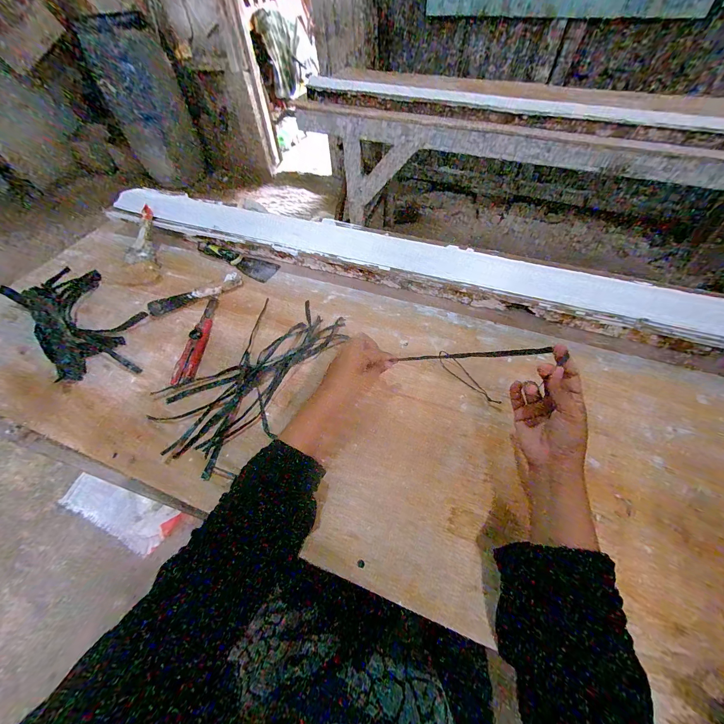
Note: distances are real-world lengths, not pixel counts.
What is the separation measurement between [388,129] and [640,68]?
4.460 feet

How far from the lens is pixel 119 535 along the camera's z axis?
3.432 ft

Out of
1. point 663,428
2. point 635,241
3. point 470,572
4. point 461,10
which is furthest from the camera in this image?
point 635,241

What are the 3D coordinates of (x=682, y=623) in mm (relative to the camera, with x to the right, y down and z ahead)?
(318, 260, 309)

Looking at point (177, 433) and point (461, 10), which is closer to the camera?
point (177, 433)

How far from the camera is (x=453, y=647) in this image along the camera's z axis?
0.402 metres

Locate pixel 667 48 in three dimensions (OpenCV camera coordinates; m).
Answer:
(1.372, -1.411, 1.397)

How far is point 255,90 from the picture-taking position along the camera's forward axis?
2077 mm

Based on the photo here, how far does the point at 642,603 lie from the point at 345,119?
4.932 feet

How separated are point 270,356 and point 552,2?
2120mm

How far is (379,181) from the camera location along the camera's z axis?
4.298ft

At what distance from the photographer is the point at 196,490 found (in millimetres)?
391

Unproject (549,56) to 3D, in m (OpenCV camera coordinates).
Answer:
(0.930, -1.516, 1.543)

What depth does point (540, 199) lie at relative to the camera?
200.4cm

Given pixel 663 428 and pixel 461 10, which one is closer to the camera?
pixel 663 428

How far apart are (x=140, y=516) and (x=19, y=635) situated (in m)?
0.387

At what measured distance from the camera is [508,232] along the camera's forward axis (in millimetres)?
2158

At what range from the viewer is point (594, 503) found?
14.79 inches

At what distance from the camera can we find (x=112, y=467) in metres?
0.404

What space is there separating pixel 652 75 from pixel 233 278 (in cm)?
218.3

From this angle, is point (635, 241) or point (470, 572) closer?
point (470, 572)

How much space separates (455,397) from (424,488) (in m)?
0.141

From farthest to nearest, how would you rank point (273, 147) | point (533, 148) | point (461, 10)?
point (273, 147) → point (461, 10) → point (533, 148)
